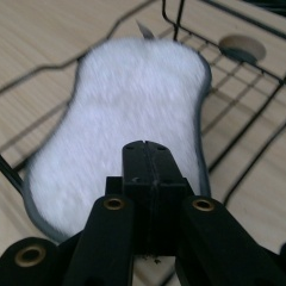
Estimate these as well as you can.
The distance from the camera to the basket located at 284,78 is 21.0 centimeters.
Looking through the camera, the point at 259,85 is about 25.4 centimeters away.
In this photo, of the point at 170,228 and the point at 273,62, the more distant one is the point at 273,62.
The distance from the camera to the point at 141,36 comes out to 28.3 centimeters.
